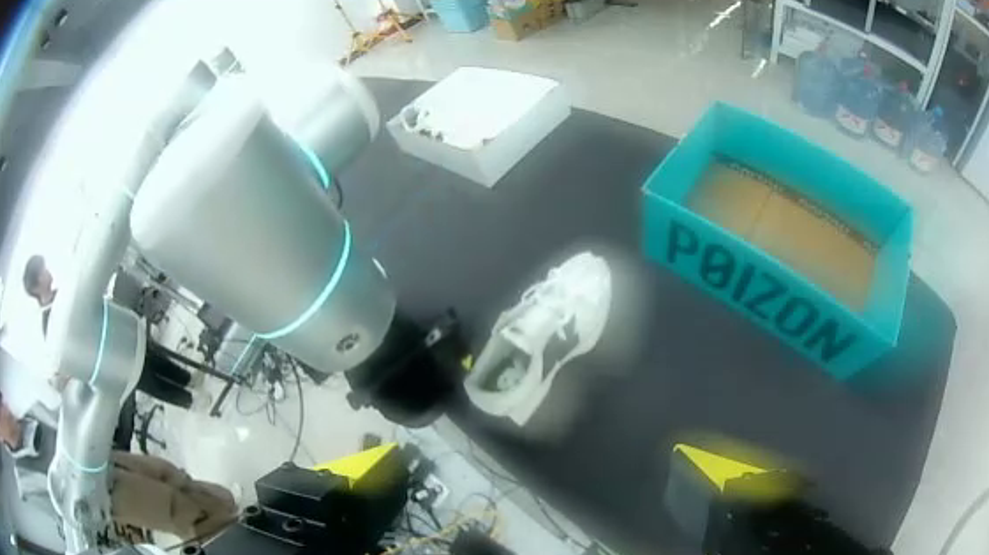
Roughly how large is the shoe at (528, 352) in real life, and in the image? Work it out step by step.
True size ≈ 27.9 cm
Opposite edges: (478, 408), (608, 264)
Size in pixels = √((608 - 478)² + (408 - 264)²) = 194 px
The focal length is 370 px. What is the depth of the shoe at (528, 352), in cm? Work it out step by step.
Distance from the camera = focal length × true size / size in pixels = 370 × 27.9 / 194 = 53.2 cm
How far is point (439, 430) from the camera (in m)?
1.274
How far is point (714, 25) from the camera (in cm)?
223.2
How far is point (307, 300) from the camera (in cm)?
18.1
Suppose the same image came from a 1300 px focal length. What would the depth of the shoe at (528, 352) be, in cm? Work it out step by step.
Distance from the camera = focal length × true size / size in pixels = 1300 × 27.9 / 194 = 187.0 cm
